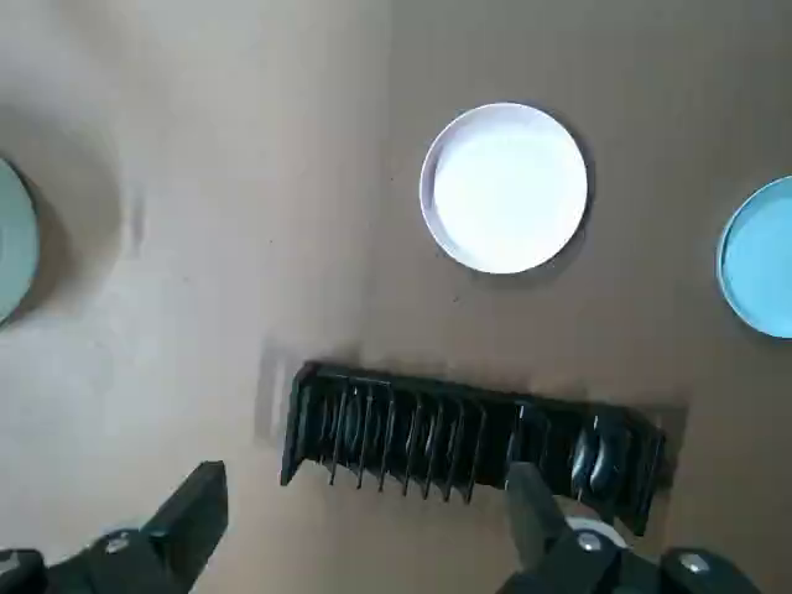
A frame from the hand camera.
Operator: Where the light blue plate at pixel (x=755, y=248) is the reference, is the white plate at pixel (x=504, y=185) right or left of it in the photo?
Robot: left
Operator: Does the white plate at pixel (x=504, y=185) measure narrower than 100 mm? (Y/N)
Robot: N
